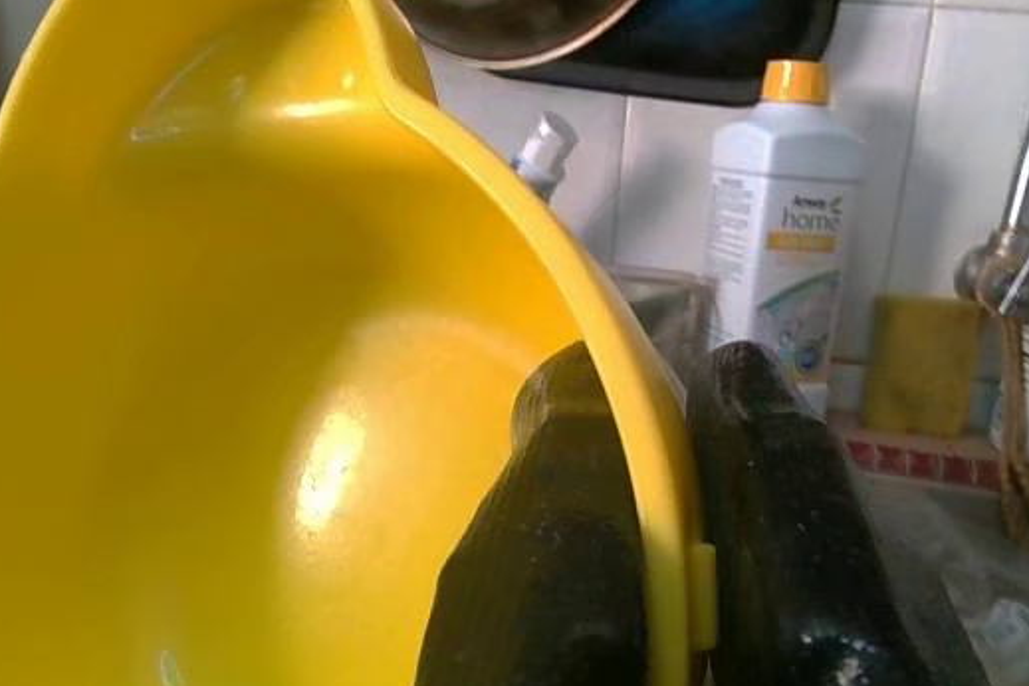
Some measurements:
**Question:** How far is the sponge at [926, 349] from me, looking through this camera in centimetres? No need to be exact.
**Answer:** Roughly 51 cm.

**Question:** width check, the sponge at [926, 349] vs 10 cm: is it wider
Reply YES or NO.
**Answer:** NO.

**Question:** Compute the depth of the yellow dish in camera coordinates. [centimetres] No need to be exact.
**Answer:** Roughly 14 cm.

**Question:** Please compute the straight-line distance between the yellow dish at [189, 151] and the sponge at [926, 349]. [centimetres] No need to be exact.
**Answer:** Roughly 47 cm.

